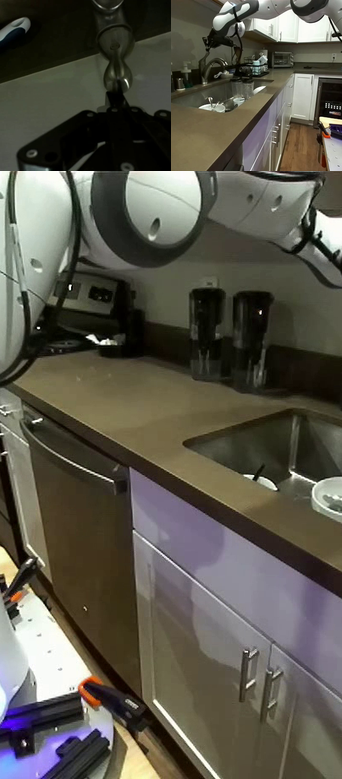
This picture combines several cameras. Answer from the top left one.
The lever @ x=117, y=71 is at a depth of 17.2 centimeters.
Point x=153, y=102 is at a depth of 30.1 centimeters.
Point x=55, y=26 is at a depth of 37.6 centimeters.
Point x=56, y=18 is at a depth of 37.7 centimeters.
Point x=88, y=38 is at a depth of 35.4 centimeters.
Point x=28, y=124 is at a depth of 36.0 centimeters.
